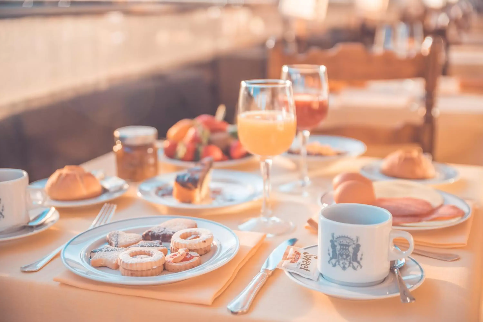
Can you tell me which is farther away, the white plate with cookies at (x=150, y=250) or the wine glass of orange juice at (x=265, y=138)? the wine glass of orange juice
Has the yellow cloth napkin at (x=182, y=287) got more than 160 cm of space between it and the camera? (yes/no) no
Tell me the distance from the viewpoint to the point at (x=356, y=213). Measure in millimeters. 818 mm
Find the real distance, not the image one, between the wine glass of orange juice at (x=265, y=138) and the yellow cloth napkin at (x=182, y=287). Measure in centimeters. 26.8 cm
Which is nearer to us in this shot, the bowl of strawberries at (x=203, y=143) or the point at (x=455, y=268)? the point at (x=455, y=268)
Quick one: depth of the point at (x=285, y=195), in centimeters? 110.2 cm
